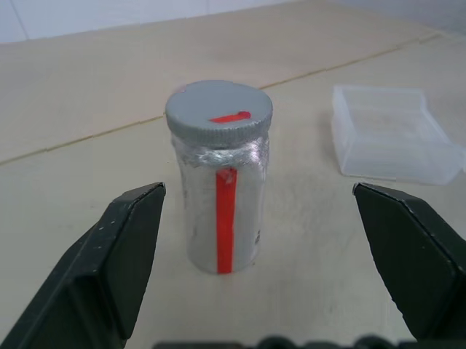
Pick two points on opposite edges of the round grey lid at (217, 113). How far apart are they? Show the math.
Real span ≈ 4.5 cm
Edges: (166, 113), (271, 113)
Span in pixels = 271 − 166 = 105 px
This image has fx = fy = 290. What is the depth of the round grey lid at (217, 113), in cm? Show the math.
Distance = focal length × real span / span in pixels = 290 × 4.5 / 105 = 12.4 cm
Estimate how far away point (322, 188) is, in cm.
23.7
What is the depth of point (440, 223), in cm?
6.9
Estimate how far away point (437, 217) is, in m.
0.071
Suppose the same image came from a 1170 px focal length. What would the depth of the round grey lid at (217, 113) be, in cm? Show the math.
Distance = focal length × real span / span in pixels = 1170 × 4.5 / 105 = 50.1 cm
